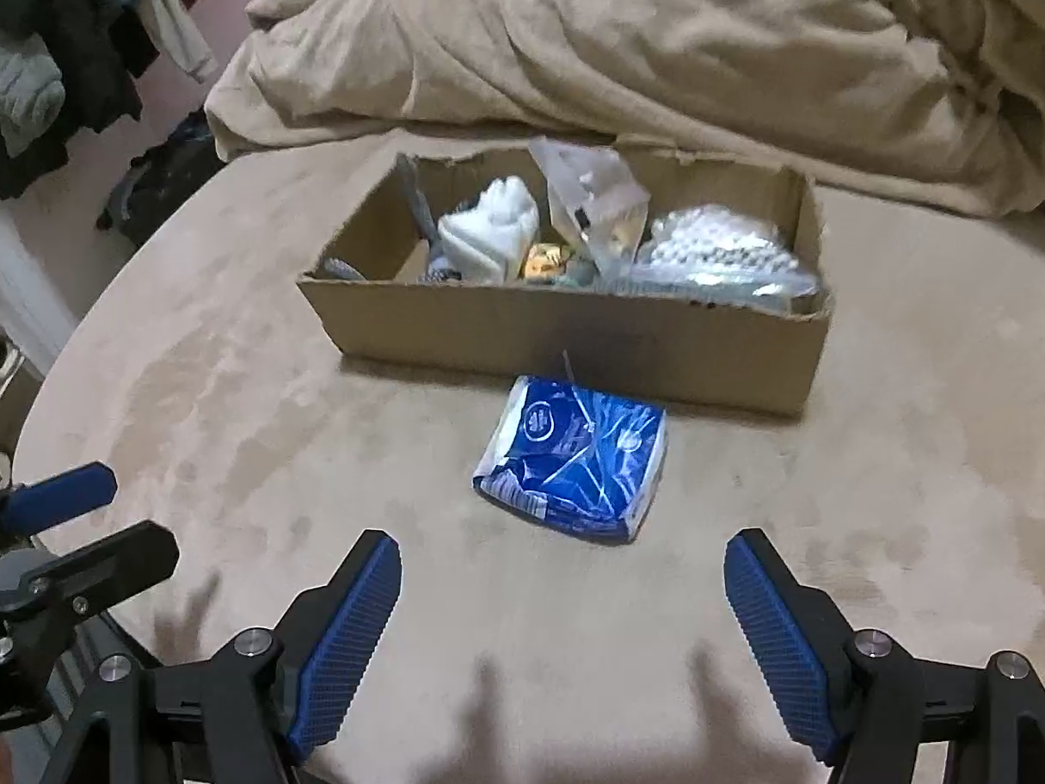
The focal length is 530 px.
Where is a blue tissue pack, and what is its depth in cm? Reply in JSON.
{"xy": [574, 462], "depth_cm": 21.1}
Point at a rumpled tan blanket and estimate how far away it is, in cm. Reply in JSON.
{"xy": [742, 19], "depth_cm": 29.7}
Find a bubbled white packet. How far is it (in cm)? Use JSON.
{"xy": [712, 243], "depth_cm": 22.9}
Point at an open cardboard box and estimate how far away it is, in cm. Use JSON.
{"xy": [570, 345], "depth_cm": 22.9}
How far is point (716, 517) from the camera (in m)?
0.21
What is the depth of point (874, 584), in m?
0.18
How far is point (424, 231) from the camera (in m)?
0.29
